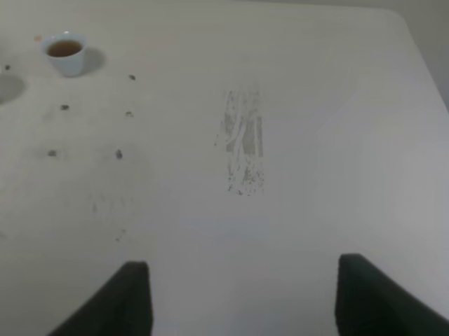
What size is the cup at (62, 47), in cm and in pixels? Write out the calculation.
Physical size ~ 5.4 cm
Edge pixels: (60, 72), (65, 31)
Apparent size = sqrt((65 - 60)**2 + (72 - 31)**2) = 41 px
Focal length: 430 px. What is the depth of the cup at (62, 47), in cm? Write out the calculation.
Distance = focal length * physical size / apparent size = 430 * 5.4 / 41 = 56.6 cm
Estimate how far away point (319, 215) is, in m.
0.43
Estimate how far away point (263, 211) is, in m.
0.43
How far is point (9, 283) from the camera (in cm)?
36.6
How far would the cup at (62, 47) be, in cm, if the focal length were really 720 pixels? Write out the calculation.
Distance = focal length * physical size / apparent size = 720 * 5.4 / 41 = 94.8 cm
